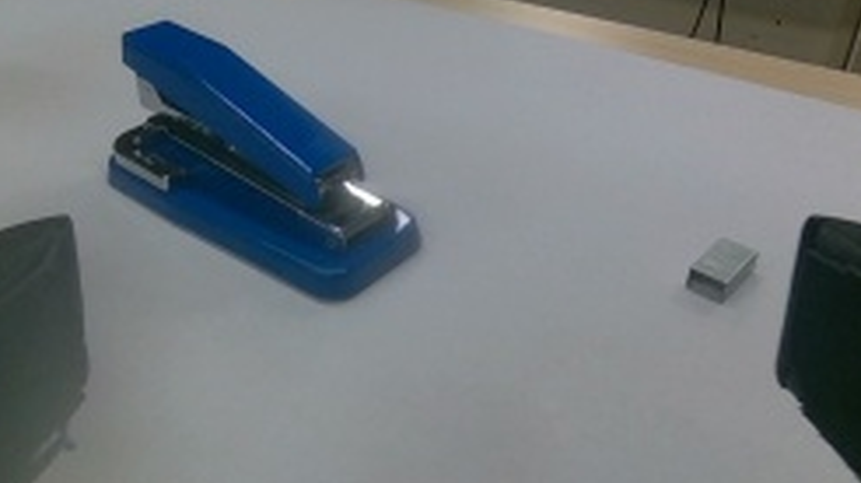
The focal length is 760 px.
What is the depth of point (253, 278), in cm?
25.8
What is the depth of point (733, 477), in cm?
18.6
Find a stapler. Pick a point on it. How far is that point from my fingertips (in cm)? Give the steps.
Where the fingertips would meet: at (419, 239), depth ≈ 11.2 cm
Stapler: at (232, 162), depth ≈ 27.8 cm
Ahead = object depth - fingertip depth = 27.8 - 11.2 = 16.6 cm
Right of the fingertips ≈ -5.5 cm
Down from the fingertips ≈ -1.8 cm
Straight-line distance = √(ahead² + right² + down²) = √(16.6² + (-5.5)² + (-1.8)²) = 17.6 cm
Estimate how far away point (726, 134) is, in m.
0.337
